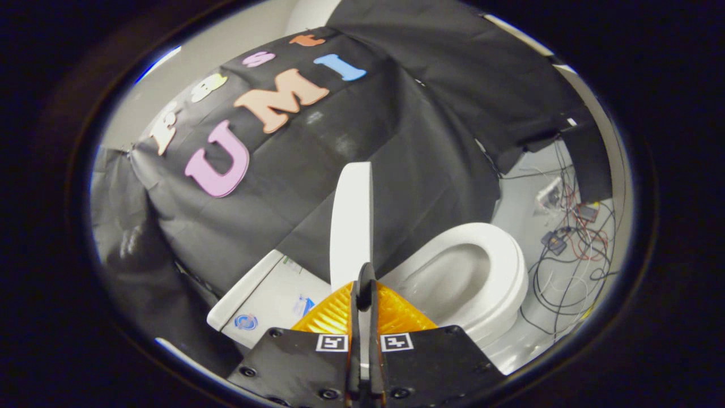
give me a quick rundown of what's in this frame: A wrist-style fisheye view shows a gripper with yellow-orange fingers in front of a white toilet. Black sheeting hangs behind it with colorful letters on it, including a big UMI. Loose cables lie on the floor at the right.
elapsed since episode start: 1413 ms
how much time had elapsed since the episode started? 1413 ms had elapsed since the episode started.
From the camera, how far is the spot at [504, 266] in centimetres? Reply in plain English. The spot at [504, 266] is at a depth of 21.6 cm.
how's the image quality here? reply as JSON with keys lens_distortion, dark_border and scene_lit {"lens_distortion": "strong fisheye", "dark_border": true, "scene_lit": true}
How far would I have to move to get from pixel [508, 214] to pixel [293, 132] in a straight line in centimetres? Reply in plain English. A straight line from pixel [508, 214] to pixel [293, 132] would be 98.1 cm long.
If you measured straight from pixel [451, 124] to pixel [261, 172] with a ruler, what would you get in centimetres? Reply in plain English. Straight-line distance, pixel [451, 124] to pixel [261, 172]: 86.0 cm.
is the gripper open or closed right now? The gripper looks closed, with its fingers together.
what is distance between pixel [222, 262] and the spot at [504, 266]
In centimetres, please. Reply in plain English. The vector from pixel [222, 262] to the spot at [504, 266] has a length of 84.2 cm.
